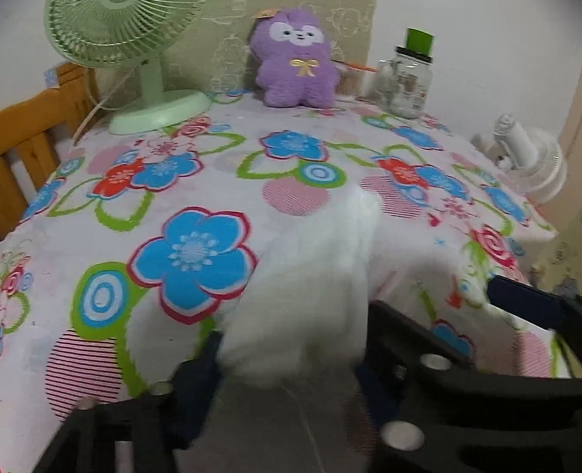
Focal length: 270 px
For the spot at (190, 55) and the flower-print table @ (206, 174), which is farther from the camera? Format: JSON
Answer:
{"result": "spot at (190, 55)"}
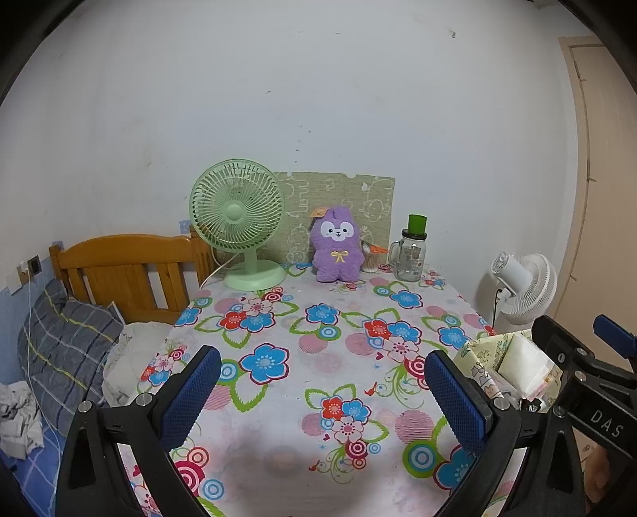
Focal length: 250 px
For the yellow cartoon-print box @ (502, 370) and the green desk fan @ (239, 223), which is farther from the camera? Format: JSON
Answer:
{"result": "green desk fan"}
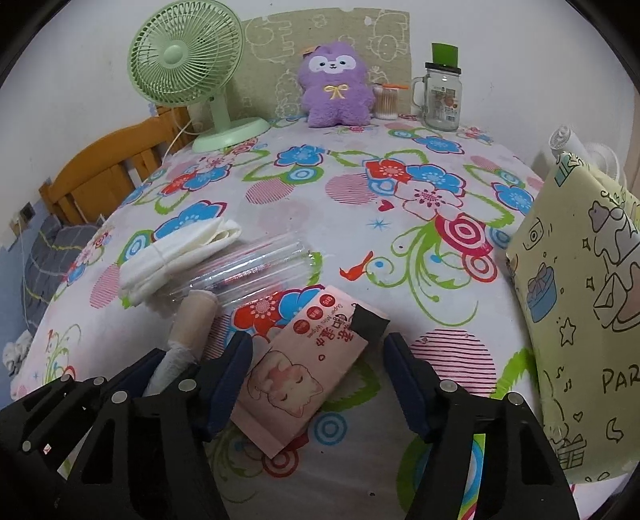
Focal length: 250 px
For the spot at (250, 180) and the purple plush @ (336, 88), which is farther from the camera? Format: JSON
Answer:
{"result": "purple plush @ (336, 88)"}
